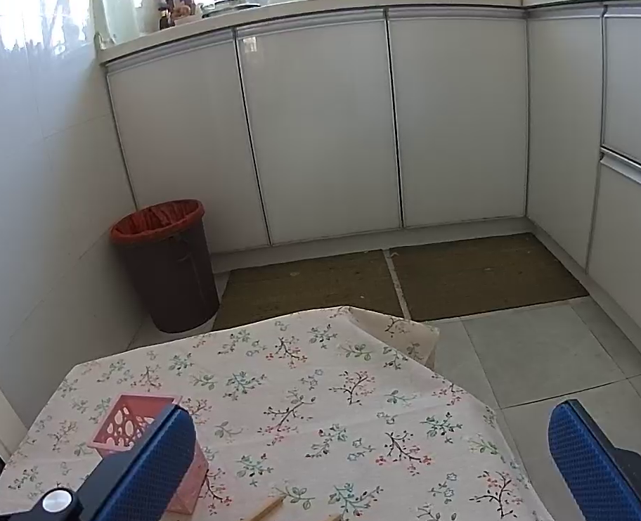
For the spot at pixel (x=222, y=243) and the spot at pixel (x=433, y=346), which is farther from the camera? The spot at pixel (x=222, y=243)
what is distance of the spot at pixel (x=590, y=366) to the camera 30.2 inches
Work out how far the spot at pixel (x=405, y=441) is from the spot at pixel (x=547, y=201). 37.5 inches
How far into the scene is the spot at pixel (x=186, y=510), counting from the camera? 14.0 inches
